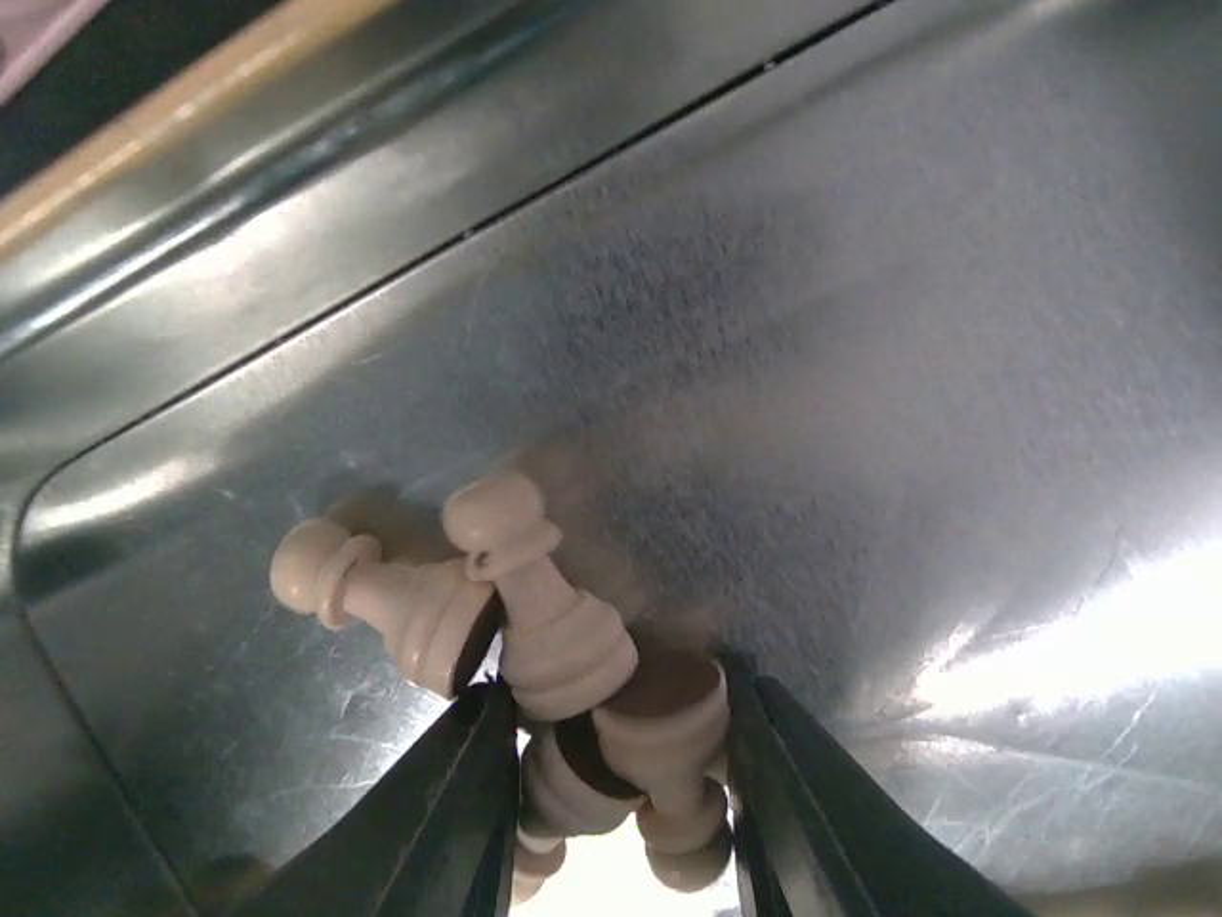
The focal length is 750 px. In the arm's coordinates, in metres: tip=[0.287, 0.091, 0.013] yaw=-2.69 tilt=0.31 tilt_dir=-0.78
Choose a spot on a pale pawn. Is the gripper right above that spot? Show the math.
Pale pawn: at (434, 619)
Spot straight below the gripper: (624, 720)
Error right in the image ≈ -0.021 m
Error up in the image ≈ 0.016 m
Image right, in the arm's axes = (cos(yaw), sin(yaw)) = (cos(-2.69), sin(-2.69)) = (-0.900, -0.436)
Image up, in the arm's axes = (-sin(yaw), cos(yaw)) = (0.436, -0.900)
Move = error right * image right + error up * image up = -0.021 * (-0.900, -0.436) + 0.016 * (0.436, -0.900) = (0.026, -0.005) m
Goal = tip + move = (0.287, 0.091) + (0.026, -0.005) = (0.313, 0.086) m
Distance to move = sqrt(0.026^2 + (-0.005)^2) = 0.026 m
Lined up (within 0.02 m)? 0.026 >= 0.02, so no
